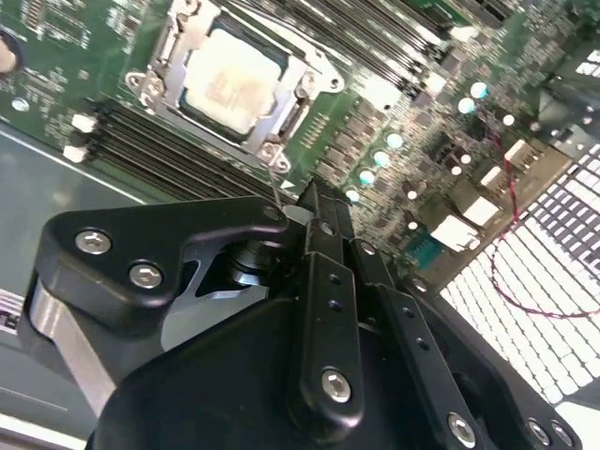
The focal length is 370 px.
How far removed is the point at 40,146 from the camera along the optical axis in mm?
219

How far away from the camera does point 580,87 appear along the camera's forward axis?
7.03 inches

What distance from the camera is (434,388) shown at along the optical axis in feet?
0.231

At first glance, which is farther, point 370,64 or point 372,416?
point 370,64

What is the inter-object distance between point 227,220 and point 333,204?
2.30 inches

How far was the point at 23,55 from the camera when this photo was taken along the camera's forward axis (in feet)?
0.644

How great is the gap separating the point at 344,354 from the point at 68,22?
21.4 centimetres

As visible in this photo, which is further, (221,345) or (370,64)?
(370,64)

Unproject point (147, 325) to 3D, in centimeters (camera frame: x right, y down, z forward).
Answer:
(-2.8, 1.9, 6.9)

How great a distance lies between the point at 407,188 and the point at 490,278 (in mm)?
67

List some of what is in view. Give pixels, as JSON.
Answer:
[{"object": "thin wire lever", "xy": [274, 179]}]

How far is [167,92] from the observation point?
0.198 m

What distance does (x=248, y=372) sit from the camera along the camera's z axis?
0.213ft

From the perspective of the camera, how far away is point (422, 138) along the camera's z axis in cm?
21.4

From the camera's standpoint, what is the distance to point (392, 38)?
0.186 m

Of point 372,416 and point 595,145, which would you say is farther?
point 595,145

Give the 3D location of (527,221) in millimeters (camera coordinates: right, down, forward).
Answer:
(119, -1, 191)

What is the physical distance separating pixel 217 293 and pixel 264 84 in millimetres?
131
